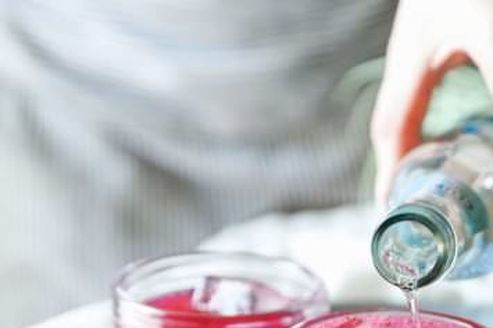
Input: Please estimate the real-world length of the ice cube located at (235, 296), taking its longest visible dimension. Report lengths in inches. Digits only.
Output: 1.4
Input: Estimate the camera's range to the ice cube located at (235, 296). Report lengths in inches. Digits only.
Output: 28.8
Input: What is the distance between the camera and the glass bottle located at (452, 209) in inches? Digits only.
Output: 26.9
